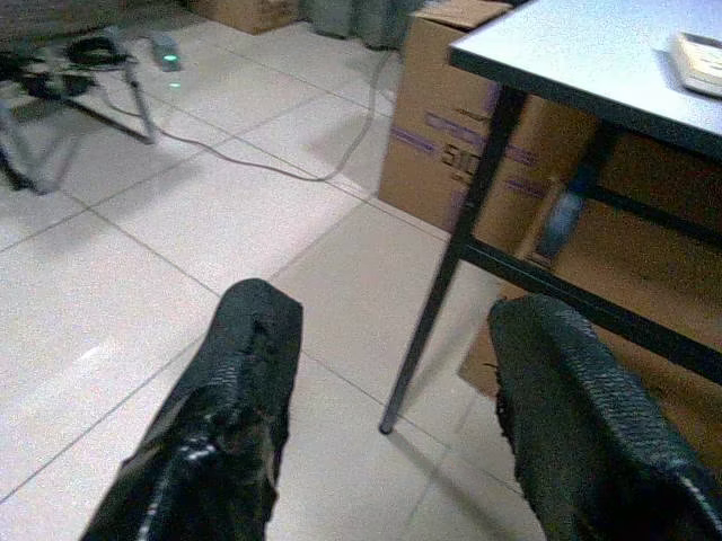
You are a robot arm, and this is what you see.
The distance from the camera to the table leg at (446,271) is 613 mm.
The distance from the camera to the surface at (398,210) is 1374 mm.
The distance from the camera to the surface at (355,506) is 796 mm.
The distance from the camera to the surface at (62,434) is 820 mm.
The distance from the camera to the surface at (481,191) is 526 mm.
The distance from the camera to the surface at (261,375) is 66 mm.
